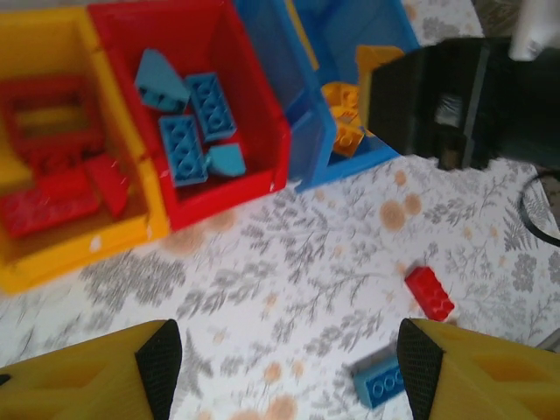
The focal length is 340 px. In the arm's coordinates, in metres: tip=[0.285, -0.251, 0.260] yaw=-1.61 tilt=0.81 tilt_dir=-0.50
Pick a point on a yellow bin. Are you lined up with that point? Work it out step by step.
Yellow bin: at (55, 41)
Going straight down, the gripper lands at: (174, 310)
Gap right in the image: about -0.109 m
Gap up in the image: about 0.199 m
Image right, in the arm's axes = (cos(yaw), sin(yaw)) = (cos(-1.61), sin(-1.61)) = (-0.039, -0.999)
Image up, in the arm's axes = (-sin(yaw), cos(yaw)) = (0.999, -0.039)
Move = gap right * image right + gap up * image up = -0.109 * (-0.039, -0.999) + 0.199 * (0.999, -0.039) = (0.203, 0.101) m
Goal = tip + move = (0.285, -0.251) + (0.203, 0.101) = (0.488, -0.150) m
Distance to move = sqrt(0.203^2 + 0.101^2) = 0.227 m
Lined up (within 0.02 m)? 0.227 >= 0.02, so no
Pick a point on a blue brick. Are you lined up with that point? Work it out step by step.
Blue brick: at (211, 105)
Going straight down, the gripper lands at: (174, 310)
Gap right in the image: about 0.018 m
Gap up in the image: about 0.195 m
Image right, in the arm's axes = (cos(yaw), sin(yaw)) = (cos(-1.61), sin(-1.61)) = (-0.039, -0.999)
Image up, in the arm's axes = (-sin(yaw), cos(yaw)) = (0.999, -0.039)
Move = gap right * image right + gap up * image up = 0.018 * (-0.039, -0.999) + 0.195 * (0.999, -0.039) = (0.194, -0.026) m
Goal = tip + move = (0.285, -0.251) + (0.194, -0.026) = (0.479, -0.277) m
Distance to move = sqrt(0.194^2 + (-0.026)^2) = 0.196 m
Lined up (within 0.02 m)? 0.196 >= 0.02, so no
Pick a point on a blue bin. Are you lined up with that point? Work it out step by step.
Blue bin: at (337, 25)
Going straight down, the gripper lands at: (174, 310)
Gap right in the image: about 0.164 m
Gap up in the image: about 0.333 m
Image right, in the arm's axes = (cos(yaw), sin(yaw)) = (cos(-1.61), sin(-1.61)) = (-0.039, -0.999)
Image up, in the arm's axes = (-sin(yaw), cos(yaw)) = (0.999, -0.039)
Move = gap right * image right + gap up * image up = 0.164 * (-0.039, -0.999) + 0.333 * (0.999, -0.039) = (0.326, -0.177) m
Goal = tip + move = (0.285, -0.251) + (0.326, -0.177) = (0.611, -0.428) m
Distance to move = sqrt(0.326^2 + (-0.177)^2) = 0.371 m
Lined up (within 0.02 m)? 0.371 >= 0.02, so no
